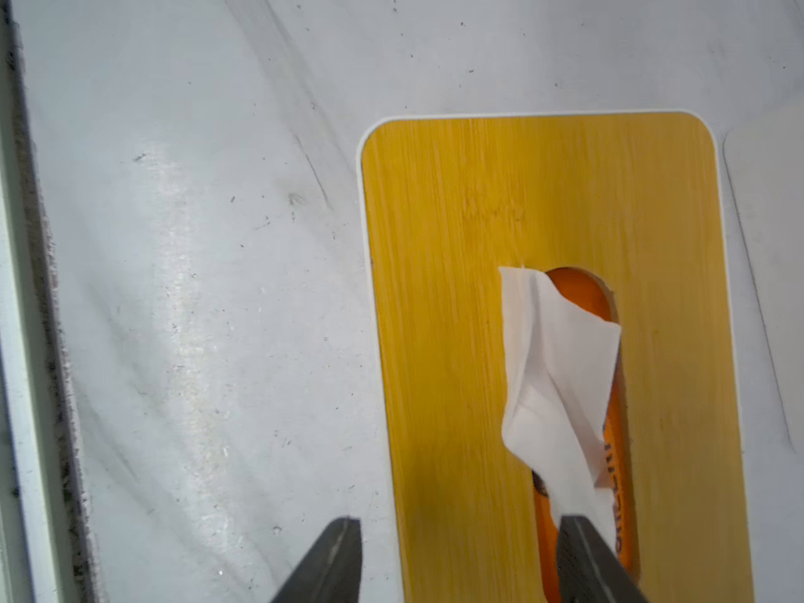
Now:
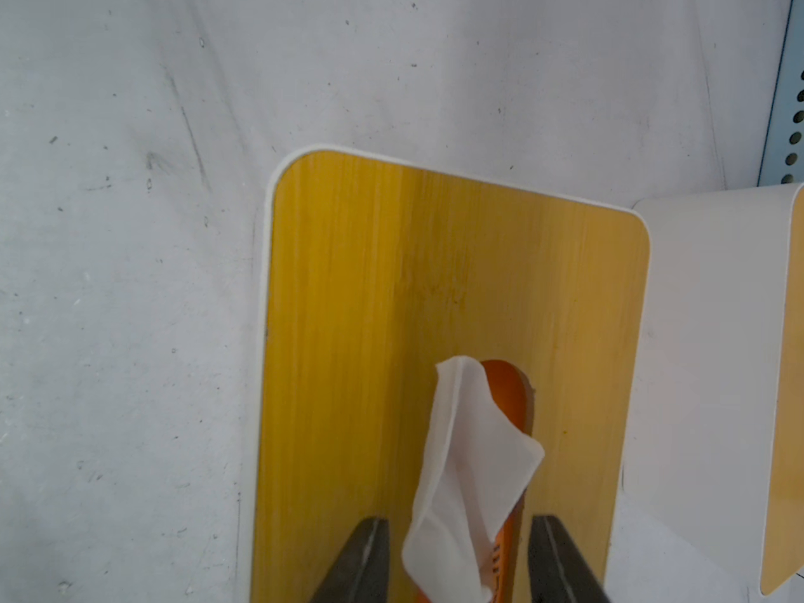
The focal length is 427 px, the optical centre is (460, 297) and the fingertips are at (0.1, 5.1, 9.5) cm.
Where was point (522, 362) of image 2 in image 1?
[594, 267]
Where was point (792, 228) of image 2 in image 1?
out of view
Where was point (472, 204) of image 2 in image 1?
[515, 136]
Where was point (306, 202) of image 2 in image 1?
[383, 161]
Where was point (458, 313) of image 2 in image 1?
[521, 229]
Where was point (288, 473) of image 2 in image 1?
[405, 376]
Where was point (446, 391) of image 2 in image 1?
[513, 288]
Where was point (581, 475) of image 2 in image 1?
[686, 375]
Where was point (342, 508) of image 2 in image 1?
[451, 401]
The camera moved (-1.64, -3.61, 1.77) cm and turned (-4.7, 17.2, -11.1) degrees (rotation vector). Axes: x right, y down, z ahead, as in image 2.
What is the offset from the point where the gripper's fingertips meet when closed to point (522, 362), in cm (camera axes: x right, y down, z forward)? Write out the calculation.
In image 1: (594, 267)
Lens distortion: small
Corrected for the turn = (594, 267) rotated by (4.7, -17.2, 11.1) degrees = (469, 247)
Parallax in y = 247 − 362 = -115 px
Pixels from centre = 247 − 297 = -50 px
Depth = (focal length × move down − pixels from centre × move ahead) ÷ parallax = (427 × (-3.61) − (-50) × 1.77) ÷ (-115) = (-1541.47 − (-88.5)) ÷ (-115) = -1452.97 ÷ (-115) = 12.6 cm
Right of the camera = (x − centre x) × depth ÷ focal length = (522 − 460) × 12.6 ÷ 427 = 1.8 cm
Down from the camera = (y − centre y) × depth ÷ focal length = (362 − 297) × 12.6 ÷ 427 = 1.9 cm
Offset = (right, down, depth) − fingertips = (1.8, 1.9, 12.6) − (0.1, 5.1, 9.5) = (1.7, -3.2, 3.1) cm
Between the fingers? no
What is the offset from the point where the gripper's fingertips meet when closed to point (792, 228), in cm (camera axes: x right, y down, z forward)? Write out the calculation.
In image 1: out of view, so can't triangulate
Depth ≈ 20.2 cm
Right of the camera ≈ 15.8 cm
Down from the camera ≈ -3.1 cm
Offset = (right, down, depth) − fingertips = (15.8, -3.1, 20.2) − (0.1, 5.1, 9.5) = (15.7, -8.2, 10.7) cm
Between the fingers? no
